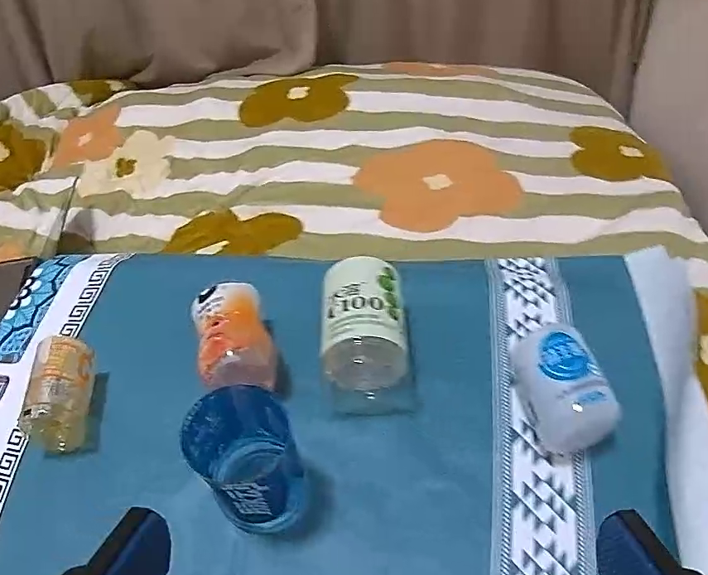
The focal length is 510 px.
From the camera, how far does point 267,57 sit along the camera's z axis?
4.464 ft

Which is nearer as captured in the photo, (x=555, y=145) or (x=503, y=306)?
(x=503, y=306)

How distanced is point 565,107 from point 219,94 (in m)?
0.843

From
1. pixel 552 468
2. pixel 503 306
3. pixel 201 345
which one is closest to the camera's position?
pixel 552 468

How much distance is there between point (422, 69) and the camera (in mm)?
1237

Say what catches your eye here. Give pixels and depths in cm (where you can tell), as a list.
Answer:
- pale green label (366, 332): 34.2 cm
- round blue emblem (563, 355): 31.8 cm
- orange wrapped bottle (229, 335): 35.6 cm
- yellow-orange label (63, 366): 35.8 cm
- translucent blue plastic cup (244, 465)

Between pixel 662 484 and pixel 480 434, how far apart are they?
143mm

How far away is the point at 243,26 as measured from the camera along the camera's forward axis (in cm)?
129.9

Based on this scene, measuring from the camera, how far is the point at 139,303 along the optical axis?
0.475 metres

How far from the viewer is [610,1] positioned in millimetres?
1161

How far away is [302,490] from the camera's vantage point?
12.24 inches

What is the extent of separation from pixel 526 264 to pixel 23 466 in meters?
0.505

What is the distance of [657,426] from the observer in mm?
330

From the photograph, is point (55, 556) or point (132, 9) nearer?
point (55, 556)

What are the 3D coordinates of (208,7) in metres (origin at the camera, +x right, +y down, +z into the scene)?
(-0.416, -0.816, 1.258)

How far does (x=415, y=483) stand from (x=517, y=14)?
1392 mm

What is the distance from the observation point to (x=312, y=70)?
1.265 m

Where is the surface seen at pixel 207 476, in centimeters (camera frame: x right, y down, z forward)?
(-8.9, 11.0, 27.9)
